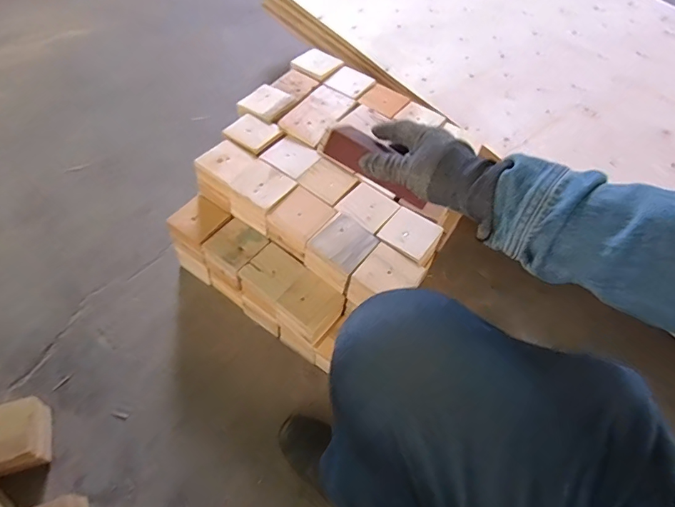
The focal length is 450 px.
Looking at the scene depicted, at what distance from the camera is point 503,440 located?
1.251ft

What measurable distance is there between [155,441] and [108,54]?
122.7 cm

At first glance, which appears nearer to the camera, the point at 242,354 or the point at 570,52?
the point at 242,354

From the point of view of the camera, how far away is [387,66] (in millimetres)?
1191

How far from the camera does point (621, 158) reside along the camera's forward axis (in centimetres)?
107.6

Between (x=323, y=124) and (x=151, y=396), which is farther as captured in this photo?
(x=323, y=124)

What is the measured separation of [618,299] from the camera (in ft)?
1.273

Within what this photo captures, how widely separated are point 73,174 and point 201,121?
364mm

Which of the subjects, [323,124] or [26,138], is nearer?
[323,124]

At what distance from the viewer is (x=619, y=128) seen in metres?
1.133

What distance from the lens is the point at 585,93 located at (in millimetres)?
1198

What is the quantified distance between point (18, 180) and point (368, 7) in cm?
105.8

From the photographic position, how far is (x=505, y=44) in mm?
1293

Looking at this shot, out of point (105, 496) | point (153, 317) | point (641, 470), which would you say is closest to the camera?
point (641, 470)

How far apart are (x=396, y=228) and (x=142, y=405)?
1.890 ft

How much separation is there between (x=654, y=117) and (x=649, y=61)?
281 mm

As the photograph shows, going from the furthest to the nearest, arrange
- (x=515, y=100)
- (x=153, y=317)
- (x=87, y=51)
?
1. (x=87, y=51)
2. (x=515, y=100)
3. (x=153, y=317)

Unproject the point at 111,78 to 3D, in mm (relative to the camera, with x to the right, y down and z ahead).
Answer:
(-713, -553, 1423)

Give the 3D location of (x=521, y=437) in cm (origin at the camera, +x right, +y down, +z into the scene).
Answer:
(15.6, 15.6, 38.2)

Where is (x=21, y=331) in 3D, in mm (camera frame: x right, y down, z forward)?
(-641, 158, 913)

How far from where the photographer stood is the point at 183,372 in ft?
2.903

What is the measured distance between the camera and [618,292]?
382 mm

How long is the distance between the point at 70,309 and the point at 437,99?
96.8cm
